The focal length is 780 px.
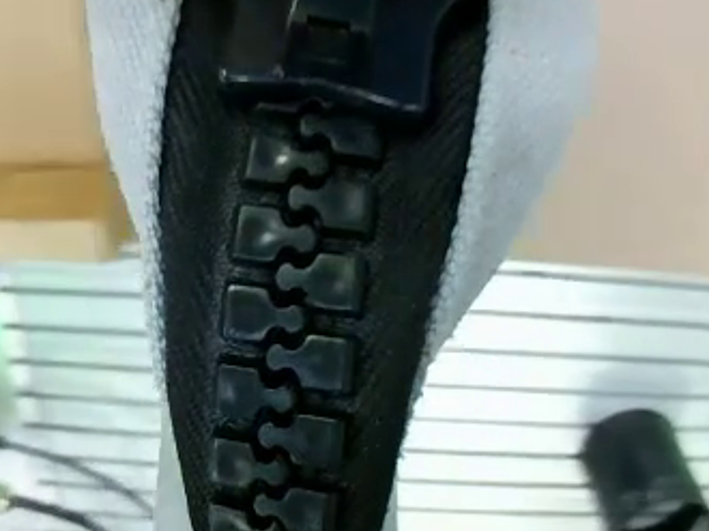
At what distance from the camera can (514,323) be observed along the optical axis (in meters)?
0.518

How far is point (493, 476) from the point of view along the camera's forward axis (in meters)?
0.572

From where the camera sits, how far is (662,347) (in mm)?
528

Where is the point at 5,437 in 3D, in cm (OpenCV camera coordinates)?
(-26.0, 12.7, 53.5)

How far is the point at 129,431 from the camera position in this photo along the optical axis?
21.64 inches

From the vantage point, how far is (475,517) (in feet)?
1.935

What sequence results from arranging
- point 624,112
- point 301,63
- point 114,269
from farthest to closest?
point 114,269, point 624,112, point 301,63

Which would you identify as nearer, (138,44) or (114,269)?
(138,44)

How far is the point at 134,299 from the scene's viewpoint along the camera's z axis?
503mm

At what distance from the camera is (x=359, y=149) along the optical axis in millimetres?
74

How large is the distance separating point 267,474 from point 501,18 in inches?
2.17

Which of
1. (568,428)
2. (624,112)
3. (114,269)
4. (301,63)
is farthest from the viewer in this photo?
(568,428)

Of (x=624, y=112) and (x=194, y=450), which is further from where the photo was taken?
(x=624, y=112)

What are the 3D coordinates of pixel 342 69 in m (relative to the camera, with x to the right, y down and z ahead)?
(-0.001, -0.019, 0.073)

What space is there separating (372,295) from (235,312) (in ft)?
0.045

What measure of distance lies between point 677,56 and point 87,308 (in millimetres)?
393

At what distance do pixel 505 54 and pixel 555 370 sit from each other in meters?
0.479

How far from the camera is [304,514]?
8.3 cm

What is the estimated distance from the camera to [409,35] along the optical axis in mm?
76

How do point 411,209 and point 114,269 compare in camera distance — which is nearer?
point 411,209

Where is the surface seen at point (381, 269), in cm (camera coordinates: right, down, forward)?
(0.3, 0.0, 7.8)

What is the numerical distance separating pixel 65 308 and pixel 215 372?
1.512 feet
